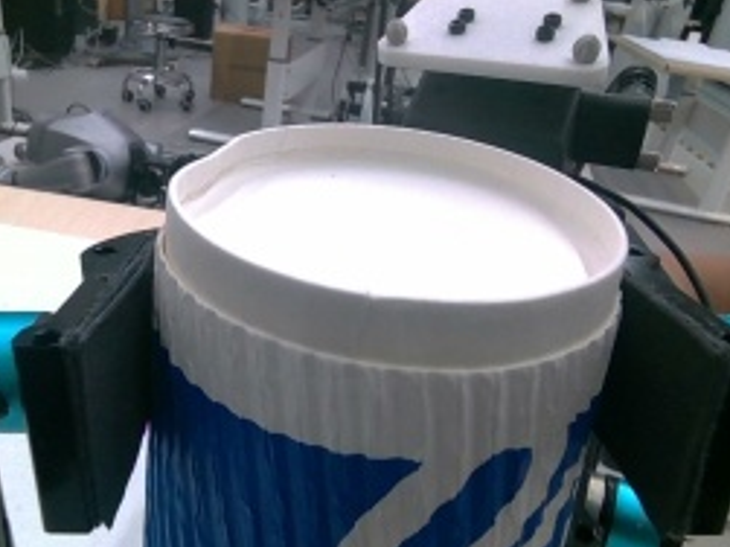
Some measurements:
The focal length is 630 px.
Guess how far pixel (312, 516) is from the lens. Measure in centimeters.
7.1 cm
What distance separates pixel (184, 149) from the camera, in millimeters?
2559 mm
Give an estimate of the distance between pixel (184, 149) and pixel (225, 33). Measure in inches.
40.9 in
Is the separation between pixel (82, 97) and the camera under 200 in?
yep
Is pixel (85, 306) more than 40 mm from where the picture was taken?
yep
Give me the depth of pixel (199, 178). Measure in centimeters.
8.9 cm
